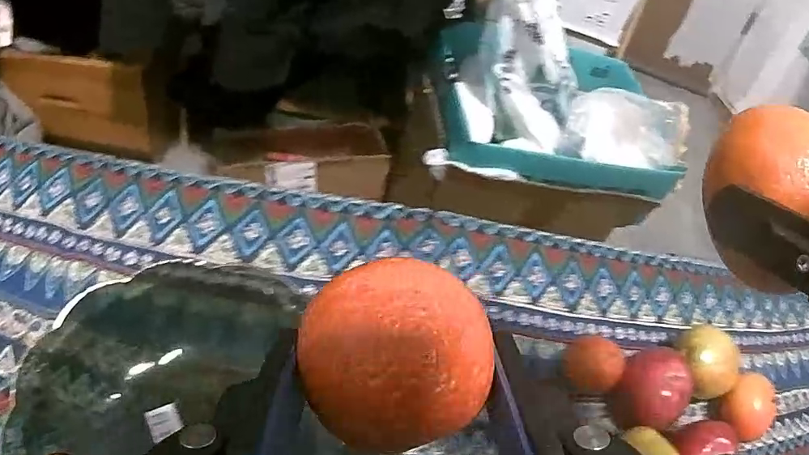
### Is the large orange near (396, 341) narrow enough to fit between fingers with a 0.1 metres opening? Answer yes or no.
Yes

### quick one: does the yellow-green fruit near (711, 352) move right or left to get to the large orange near (396, 341)?
left

### The red apple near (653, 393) doesn't move. Which way, right or left, does the large orange near (396, 341) need to travel in the image to reach it?
right

### Depth from the camera, the large orange near (396, 341) as reference: is the red apple closer or farther?
farther

### In comparison to the yellow-green fruit near (711, 352), how is the large orange near (396, 341) placed relative to the camera: farther or closer?
closer

